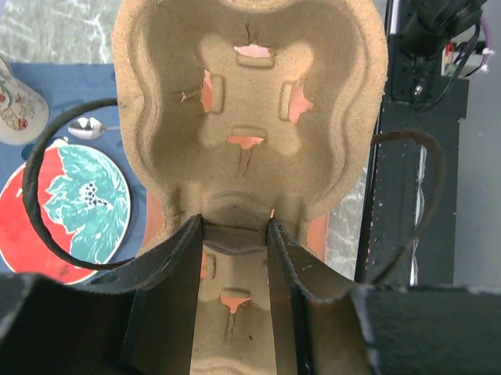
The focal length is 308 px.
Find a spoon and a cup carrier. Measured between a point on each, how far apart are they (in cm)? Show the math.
Spoon: at (82, 128), depth: about 49.7 cm
Cup carrier: at (251, 101), depth: about 15.7 cm
Offset in the image plane: about 27.9 cm
Depth offset = 49.7 - 15.7 = 34.0 cm
Straight-line distance = sqrt(offset in the image plane^2 + depth offset^2) = sqrt(27.9^2 + 34.0^2) = 44.0 cm
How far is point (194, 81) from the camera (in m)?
0.146
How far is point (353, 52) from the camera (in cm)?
11.4
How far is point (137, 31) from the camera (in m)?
0.115
